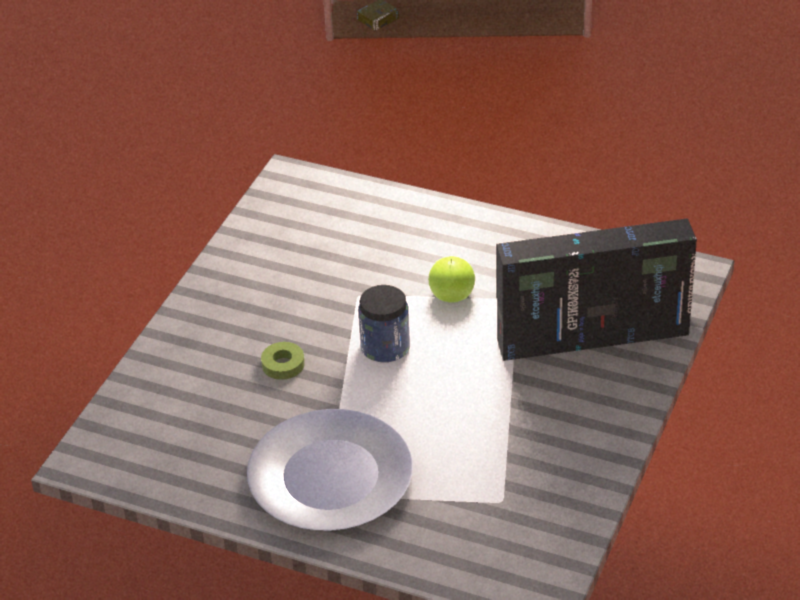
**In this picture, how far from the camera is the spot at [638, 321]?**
3.20 m

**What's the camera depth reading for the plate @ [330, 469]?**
3.04 m

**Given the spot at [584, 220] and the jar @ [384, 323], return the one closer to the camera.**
the jar @ [384, 323]

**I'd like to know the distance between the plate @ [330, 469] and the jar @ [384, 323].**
0.27 m

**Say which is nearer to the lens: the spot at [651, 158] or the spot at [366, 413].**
the spot at [366, 413]

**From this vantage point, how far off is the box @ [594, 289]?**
3.14 m

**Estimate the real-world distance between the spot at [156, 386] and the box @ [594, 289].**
0.73 m

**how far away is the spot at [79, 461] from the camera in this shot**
3.08 m

